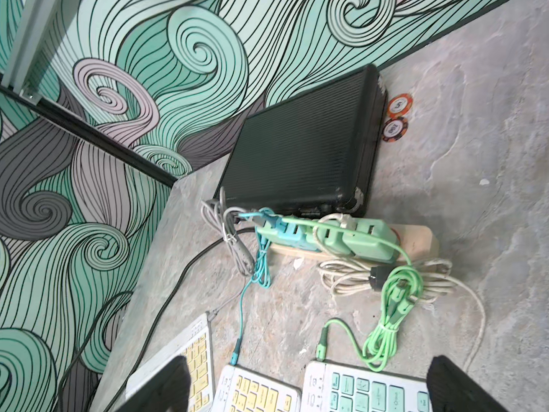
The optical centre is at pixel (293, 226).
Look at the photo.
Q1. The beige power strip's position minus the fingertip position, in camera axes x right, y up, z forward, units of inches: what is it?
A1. (4.5, 1.3, 6.5)

